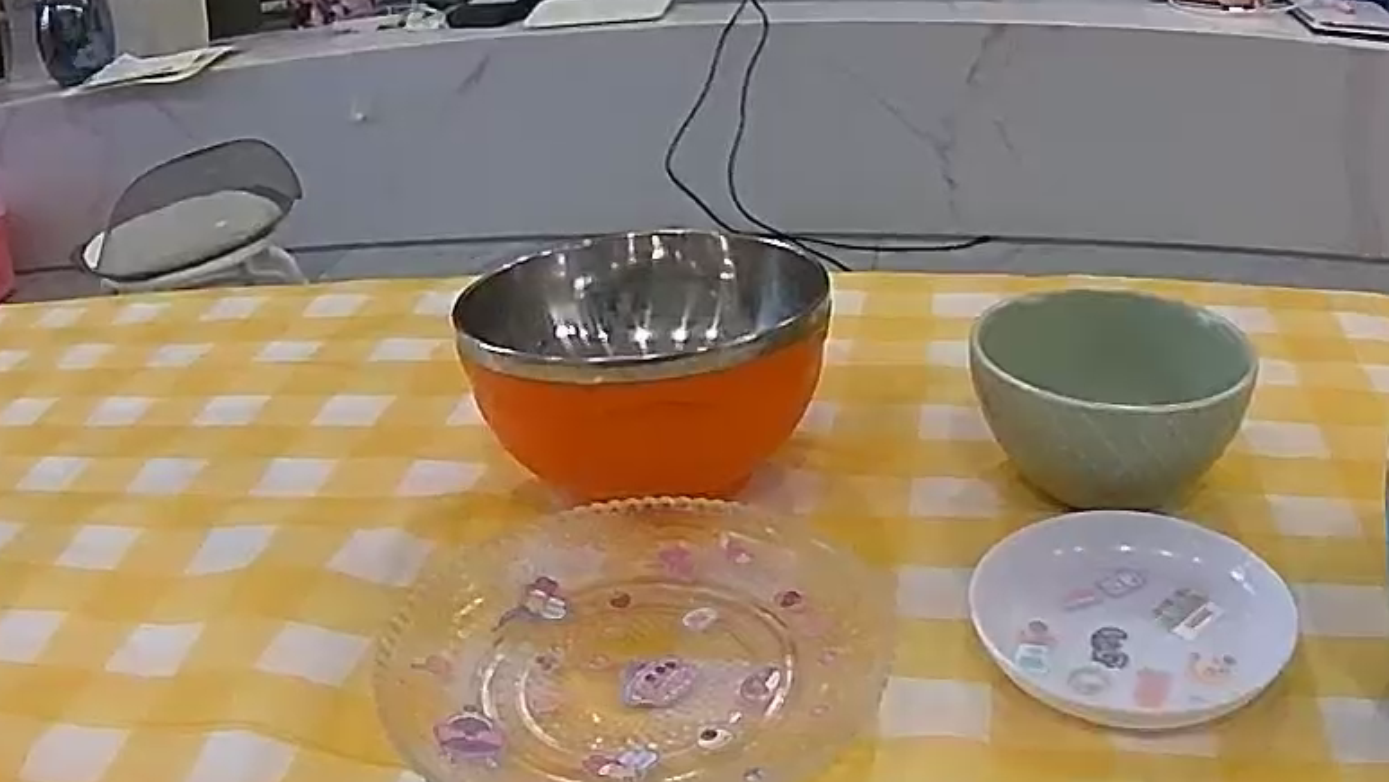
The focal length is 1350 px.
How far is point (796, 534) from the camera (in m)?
0.425
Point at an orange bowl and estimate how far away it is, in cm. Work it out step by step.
Position in the image: (629, 369)
Edges: (463, 369), (821, 359)
Apparent span = √((821 − 463)² + (369 − 359)²) = 358 px
Physical span ≈ 11.1 cm
Depth = focal length × physical span ÷ apparent span = 1350 × 11.1 ÷ 358 = 41.9 cm
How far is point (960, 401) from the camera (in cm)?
50.3
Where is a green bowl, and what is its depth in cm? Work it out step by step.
Position in the image: (1107, 426)
Edges: (978, 398), (1251, 398)
Apparent span = 1251 − 978 = 273 px
Physical span ≈ 8.6 cm
Depth = focal length × physical span ÷ apparent span = 1350 × 8.6 ÷ 273 = 42.5 cm
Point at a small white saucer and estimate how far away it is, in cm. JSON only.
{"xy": [1138, 621], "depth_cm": 37.9}
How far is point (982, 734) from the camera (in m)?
0.348
